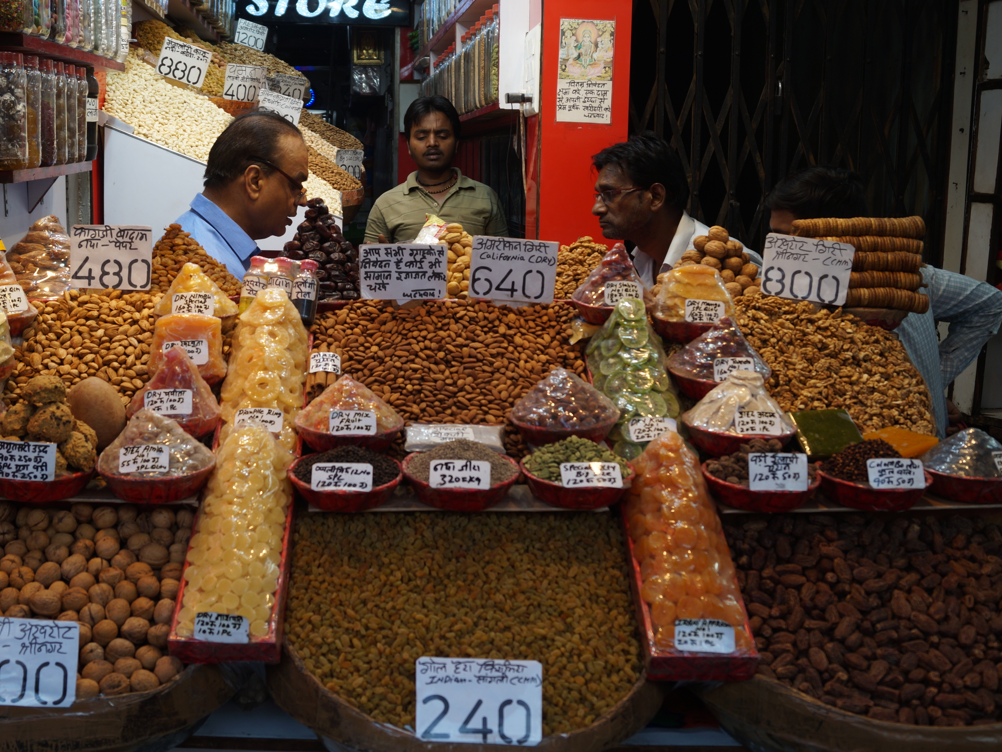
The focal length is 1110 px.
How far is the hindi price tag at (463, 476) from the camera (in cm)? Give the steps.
Edges: (429, 473), (491, 475)
Real size ≈ 8.9 cm
Size in the image = √((491 − 429)² + (475 − 473)²) = 62 px
Distance from the camera = focal length × real size / size in the image = 1110 × 8.9 / 62 = 159.3 cm
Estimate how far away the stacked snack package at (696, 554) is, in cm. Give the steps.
Edges: (679, 434), (735, 650)
Real size ≈ 31.2 cm
Size in the image = √((735 − 679)² + (650 − 434)²) = 223 px
Distance from the camera = focal length × real size / size in the image = 1110 × 31.2 / 223 = 155.3 cm
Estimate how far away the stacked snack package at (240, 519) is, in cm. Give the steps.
Edges: (255, 425), (224, 614)
Real size ≈ 26.8 cm
Size in the image = √((255 − 224)² + (614 − 425)²) = 192 px
Distance from the camera = focal length × real size / size in the image = 1110 × 26.8 / 192 = 154.9 cm
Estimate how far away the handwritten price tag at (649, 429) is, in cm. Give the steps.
Edges: (628, 430), (677, 426)
Real size ≈ 7.5 cm
Size in the image = √((677 − 628)² + (430 − 426)²) = 49 px
Distance from the camera = focal length × real size / size in the image = 1110 × 7.5 / 49 = 169.9 cm
